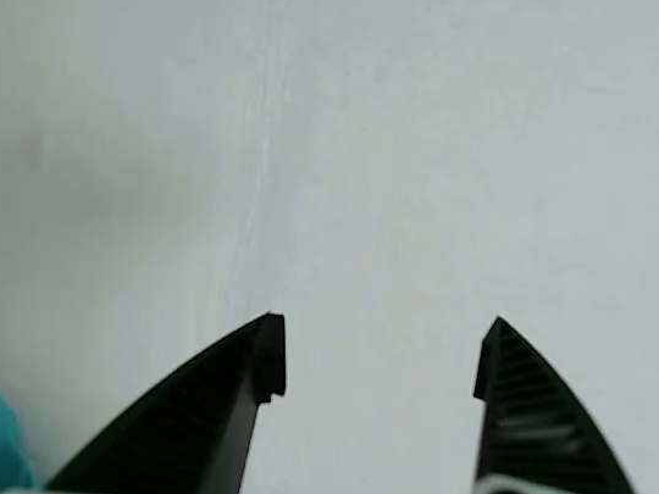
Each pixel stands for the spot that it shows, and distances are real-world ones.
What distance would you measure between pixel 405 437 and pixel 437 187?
0.399 feet

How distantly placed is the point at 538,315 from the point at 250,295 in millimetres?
139

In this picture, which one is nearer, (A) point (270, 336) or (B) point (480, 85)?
(A) point (270, 336)

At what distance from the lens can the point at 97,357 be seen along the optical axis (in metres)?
0.254

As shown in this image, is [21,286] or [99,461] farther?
[21,286]

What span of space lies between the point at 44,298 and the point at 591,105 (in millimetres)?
289

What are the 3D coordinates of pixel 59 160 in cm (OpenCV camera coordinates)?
(-13.5, -4.3, 27.3)

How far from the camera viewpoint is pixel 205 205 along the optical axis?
271mm

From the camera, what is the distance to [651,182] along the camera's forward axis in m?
0.285

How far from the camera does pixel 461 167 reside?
28.1 centimetres

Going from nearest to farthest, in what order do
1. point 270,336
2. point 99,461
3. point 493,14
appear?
1. point 99,461
2. point 270,336
3. point 493,14

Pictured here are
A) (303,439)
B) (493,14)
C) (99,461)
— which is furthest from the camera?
(493,14)

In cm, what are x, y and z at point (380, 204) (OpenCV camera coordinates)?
(2.5, -2.1, 27.5)

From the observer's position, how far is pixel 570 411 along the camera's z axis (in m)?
0.097

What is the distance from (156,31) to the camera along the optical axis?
0.289 m

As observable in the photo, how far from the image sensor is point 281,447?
0.251 meters

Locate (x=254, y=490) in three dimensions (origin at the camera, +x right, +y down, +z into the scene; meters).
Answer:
(-0.034, 0.110, 0.247)

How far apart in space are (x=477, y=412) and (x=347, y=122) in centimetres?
15.5

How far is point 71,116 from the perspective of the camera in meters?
0.278

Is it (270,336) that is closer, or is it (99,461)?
(99,461)

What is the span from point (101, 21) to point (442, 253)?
0.214 m

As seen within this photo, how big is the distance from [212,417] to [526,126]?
0.804 ft

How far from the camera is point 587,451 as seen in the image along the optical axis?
0.088 metres
